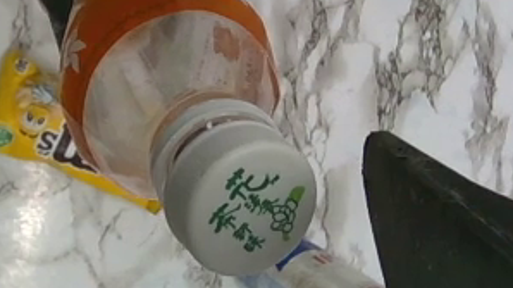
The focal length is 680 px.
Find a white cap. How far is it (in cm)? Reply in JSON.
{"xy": [234, 185], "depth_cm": 12.8}
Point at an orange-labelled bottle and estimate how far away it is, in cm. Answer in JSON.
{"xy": [169, 81], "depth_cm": 15.5}
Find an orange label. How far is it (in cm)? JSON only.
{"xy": [109, 12], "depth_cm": 17.1}
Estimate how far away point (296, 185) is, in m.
0.134
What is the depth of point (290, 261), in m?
0.402
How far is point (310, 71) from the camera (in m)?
0.475
